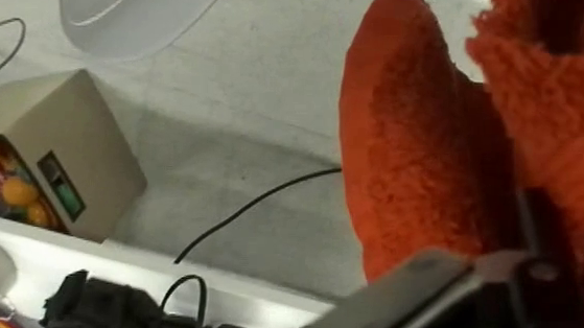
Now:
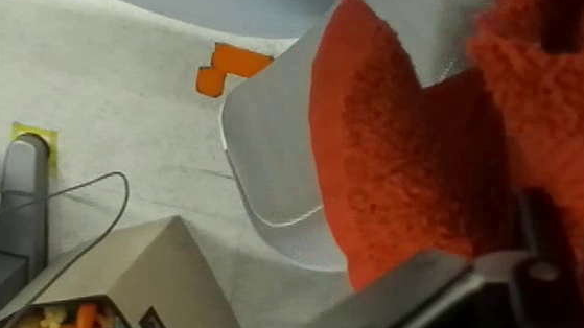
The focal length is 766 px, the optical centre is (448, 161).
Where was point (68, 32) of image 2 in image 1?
out of view
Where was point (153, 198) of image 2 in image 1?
[59, 50]
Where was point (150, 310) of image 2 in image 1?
[50, 154]
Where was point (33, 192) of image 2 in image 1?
out of view
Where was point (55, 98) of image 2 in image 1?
out of view
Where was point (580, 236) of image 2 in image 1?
on the gripper
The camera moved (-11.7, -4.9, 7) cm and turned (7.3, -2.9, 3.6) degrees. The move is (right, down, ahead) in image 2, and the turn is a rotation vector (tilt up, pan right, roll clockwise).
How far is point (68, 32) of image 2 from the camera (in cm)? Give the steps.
Match in image 1: out of view, so can't triangulate
Depth by eye ≈ 132.9 cm
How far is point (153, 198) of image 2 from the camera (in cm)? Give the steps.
Match in image 1: (59, 50)
Lens distortion: small
Corrected for the turn = (59, 50) rotated by (-7.3, 2.9, -3.6) degrees = (107, 172)
Disparity in x = 107 - 153 = -46 px
Pixels from centre = 107 - 448 = -341 px
Depth = (focal length · move right - pixels from centre · move ahead) / disparity = (766 · (-11.7) - (-341) · 7) / (-46) = (-8962.2 - (-2387)) / (-46) = -6575.2 / (-46) = 142.9 cm
